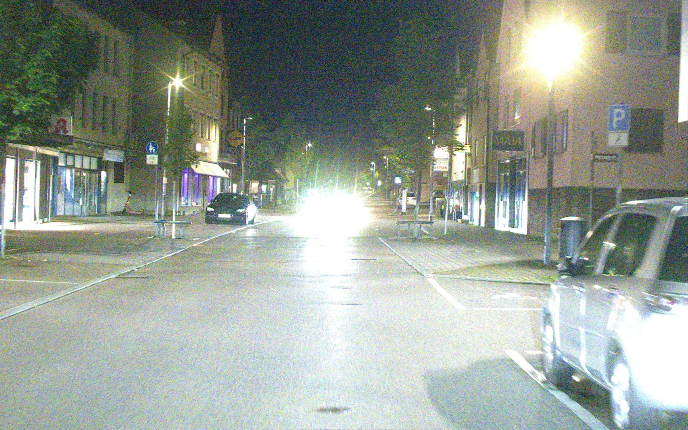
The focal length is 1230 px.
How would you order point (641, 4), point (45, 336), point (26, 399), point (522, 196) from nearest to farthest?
point (26, 399), point (45, 336), point (641, 4), point (522, 196)

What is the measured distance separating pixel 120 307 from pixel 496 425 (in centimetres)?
949

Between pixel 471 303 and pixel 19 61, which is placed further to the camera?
pixel 19 61

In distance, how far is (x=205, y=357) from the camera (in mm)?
11654

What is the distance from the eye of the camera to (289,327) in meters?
14.5

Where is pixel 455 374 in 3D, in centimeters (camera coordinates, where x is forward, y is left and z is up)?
(1080, -100, -144)

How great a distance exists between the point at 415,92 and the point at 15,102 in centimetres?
1967

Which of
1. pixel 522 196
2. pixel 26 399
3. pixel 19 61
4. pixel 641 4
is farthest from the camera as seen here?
pixel 522 196

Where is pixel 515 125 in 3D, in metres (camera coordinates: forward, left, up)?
(51.27, -7.25, 3.53)

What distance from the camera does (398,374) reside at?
10656 millimetres

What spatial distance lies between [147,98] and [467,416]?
6000 cm

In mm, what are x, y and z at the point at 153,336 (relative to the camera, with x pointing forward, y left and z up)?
(13234, 2030, -1349)

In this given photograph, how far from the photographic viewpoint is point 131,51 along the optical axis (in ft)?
211

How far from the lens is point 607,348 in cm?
805

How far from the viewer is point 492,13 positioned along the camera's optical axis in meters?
58.6

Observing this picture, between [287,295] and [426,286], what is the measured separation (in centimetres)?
320

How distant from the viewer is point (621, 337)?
7.69m

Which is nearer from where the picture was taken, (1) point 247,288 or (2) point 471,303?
(2) point 471,303

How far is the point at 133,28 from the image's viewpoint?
6452 centimetres

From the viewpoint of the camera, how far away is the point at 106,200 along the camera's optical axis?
61568 mm

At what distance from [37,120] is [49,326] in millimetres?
11617

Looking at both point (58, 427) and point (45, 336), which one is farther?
point (45, 336)

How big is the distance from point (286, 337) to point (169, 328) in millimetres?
1569
